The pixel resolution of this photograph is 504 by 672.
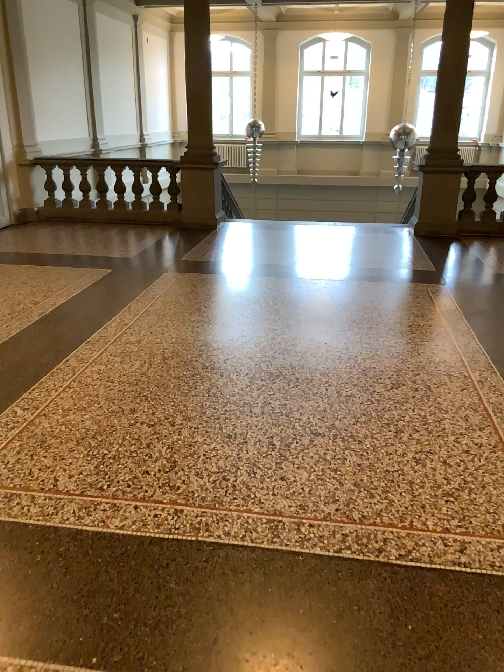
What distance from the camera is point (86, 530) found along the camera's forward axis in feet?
6.93

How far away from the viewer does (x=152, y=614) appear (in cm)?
175

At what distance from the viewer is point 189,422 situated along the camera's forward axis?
2871 mm

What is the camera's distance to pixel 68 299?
472 centimetres

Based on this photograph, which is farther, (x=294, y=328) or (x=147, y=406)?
(x=294, y=328)

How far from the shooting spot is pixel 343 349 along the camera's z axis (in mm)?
3816

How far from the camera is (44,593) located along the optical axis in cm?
183

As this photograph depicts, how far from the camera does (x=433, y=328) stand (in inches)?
165

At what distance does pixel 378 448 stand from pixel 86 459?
53.5 inches

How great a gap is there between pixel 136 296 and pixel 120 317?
52 cm

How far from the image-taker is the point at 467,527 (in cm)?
214

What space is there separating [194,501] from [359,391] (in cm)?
133

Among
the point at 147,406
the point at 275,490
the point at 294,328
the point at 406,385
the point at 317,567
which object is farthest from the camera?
the point at 294,328

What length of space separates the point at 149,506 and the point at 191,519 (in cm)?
19

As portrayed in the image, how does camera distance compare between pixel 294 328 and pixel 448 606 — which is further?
pixel 294 328

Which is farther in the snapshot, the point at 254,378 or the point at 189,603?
the point at 254,378

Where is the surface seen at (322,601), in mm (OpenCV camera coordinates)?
(233, 884, 1811)

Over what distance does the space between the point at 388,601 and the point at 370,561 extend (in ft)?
0.57

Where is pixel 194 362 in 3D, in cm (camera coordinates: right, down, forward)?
(-36, 22, 358)

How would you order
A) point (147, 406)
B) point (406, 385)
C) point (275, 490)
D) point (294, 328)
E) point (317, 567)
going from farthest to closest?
point (294, 328) → point (406, 385) → point (147, 406) → point (275, 490) → point (317, 567)

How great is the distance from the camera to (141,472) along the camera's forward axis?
2.46 m

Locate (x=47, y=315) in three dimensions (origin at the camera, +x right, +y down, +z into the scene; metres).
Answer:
(-1.60, -0.11, 4.40)

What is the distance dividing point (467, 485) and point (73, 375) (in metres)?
2.27
